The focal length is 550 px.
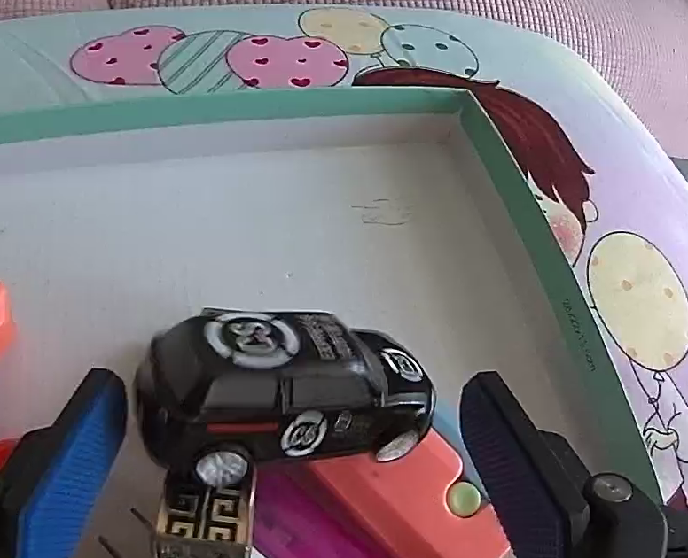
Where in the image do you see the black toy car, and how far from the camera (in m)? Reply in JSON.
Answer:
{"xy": [284, 391], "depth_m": 0.109}

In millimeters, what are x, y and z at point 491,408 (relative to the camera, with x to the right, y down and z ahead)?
(28, 25, 100)

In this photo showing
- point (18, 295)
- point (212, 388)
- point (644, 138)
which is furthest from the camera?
point (644, 138)

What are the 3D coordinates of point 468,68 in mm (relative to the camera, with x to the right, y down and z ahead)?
(73, -117, 288)

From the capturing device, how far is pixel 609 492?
0.248 feet

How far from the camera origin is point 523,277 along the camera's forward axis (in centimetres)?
19.9

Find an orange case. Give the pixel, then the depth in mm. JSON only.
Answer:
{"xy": [399, 515], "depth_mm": 133}

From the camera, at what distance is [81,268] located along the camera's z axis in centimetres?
17.5

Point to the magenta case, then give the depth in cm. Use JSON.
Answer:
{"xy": [332, 550], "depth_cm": 13.5}

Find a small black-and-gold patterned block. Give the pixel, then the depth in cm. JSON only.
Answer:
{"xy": [204, 519], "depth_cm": 10.6}

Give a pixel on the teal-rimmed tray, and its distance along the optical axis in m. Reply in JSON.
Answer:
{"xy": [510, 174], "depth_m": 0.205}

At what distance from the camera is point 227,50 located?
0.864ft

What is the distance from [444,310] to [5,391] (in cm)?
15.1

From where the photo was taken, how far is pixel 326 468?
0.139 metres

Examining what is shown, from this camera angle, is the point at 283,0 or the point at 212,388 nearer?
the point at 212,388

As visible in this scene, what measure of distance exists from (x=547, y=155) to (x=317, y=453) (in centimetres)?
19.4

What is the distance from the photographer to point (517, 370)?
0.184m

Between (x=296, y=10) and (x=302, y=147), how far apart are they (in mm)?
137

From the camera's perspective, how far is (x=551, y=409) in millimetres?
177

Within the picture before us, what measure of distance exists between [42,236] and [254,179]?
0.085 m

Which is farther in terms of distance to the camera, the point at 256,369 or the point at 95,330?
the point at 95,330

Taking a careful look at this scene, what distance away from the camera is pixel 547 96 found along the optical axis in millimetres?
287
